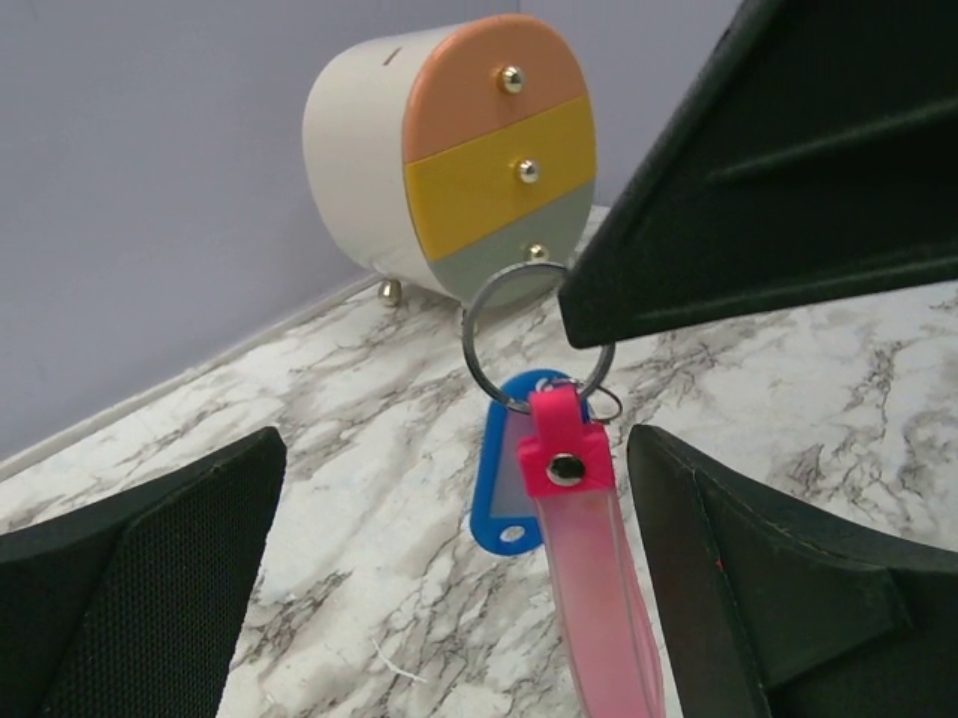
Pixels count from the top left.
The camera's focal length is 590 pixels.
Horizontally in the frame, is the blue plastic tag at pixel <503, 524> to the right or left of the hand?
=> right
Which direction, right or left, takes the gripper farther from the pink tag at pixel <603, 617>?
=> left
